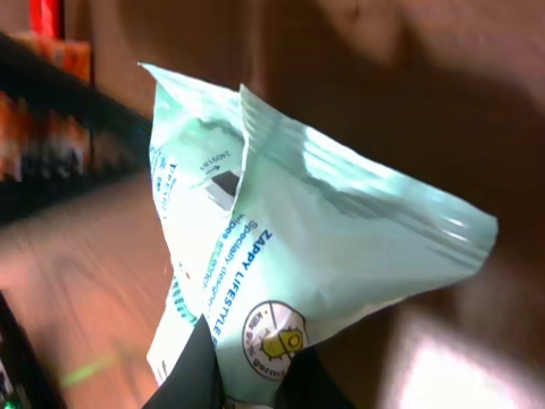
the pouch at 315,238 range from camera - 7.6 centimeters
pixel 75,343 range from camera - 28.1 centimeters
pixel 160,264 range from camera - 17.4 centimeters
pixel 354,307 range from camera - 7.4 centimeters
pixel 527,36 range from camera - 7.2 centimeters
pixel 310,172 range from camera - 8.9 centimeters
